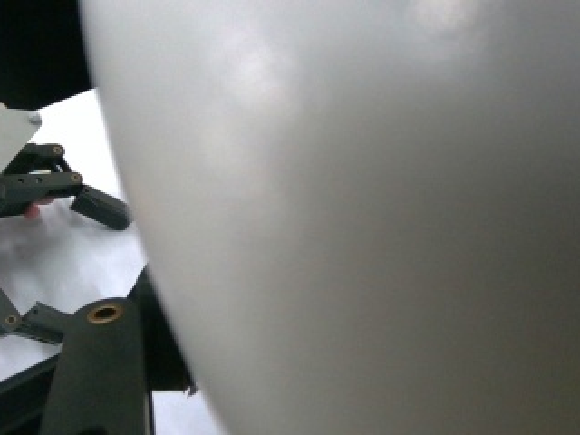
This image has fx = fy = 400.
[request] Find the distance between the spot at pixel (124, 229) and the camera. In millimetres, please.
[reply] 287 millimetres.
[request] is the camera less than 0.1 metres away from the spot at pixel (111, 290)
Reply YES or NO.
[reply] NO.
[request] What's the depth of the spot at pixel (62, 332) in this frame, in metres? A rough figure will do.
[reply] 0.21 metres.
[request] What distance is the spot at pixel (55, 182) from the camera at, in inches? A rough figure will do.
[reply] 10 inches.
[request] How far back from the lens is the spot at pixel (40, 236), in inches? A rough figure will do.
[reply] 11 inches.
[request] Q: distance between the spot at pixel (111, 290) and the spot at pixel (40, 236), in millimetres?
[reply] 78 millimetres.
